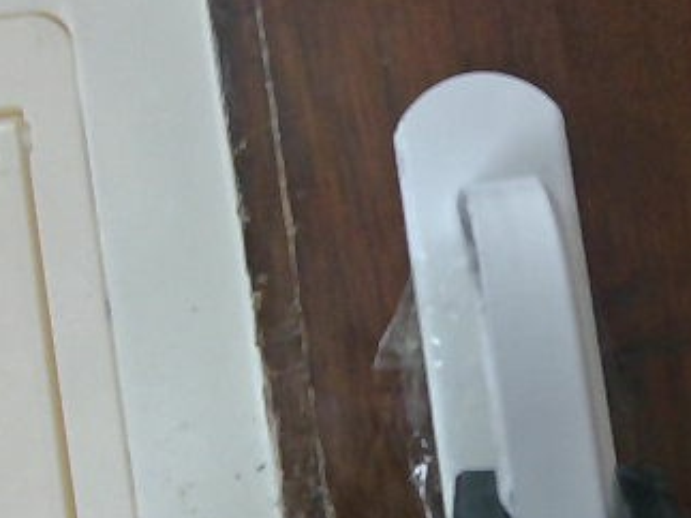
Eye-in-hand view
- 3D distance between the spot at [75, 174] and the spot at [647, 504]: 5 in
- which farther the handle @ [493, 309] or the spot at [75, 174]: The spot at [75, 174]
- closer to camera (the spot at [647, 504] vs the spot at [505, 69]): The spot at [647, 504]
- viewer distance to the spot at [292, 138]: 8 in
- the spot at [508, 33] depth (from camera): 8 in
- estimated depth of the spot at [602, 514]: 6 in
